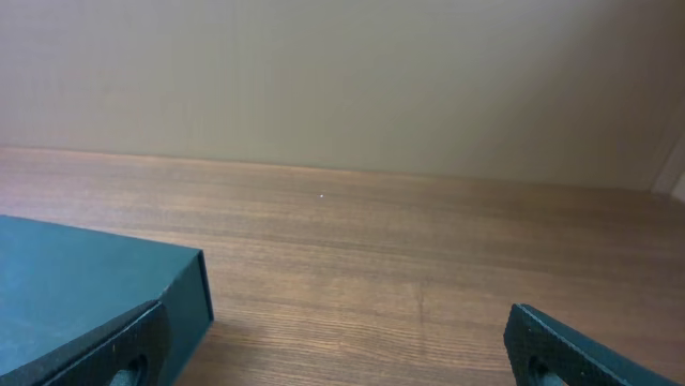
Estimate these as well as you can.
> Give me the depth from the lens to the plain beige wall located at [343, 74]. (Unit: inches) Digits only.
22
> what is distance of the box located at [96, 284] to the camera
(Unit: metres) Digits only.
0.24
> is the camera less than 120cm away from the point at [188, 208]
Yes
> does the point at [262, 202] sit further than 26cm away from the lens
Yes
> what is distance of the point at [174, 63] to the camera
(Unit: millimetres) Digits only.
570
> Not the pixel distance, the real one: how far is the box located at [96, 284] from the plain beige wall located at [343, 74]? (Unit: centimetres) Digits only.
44
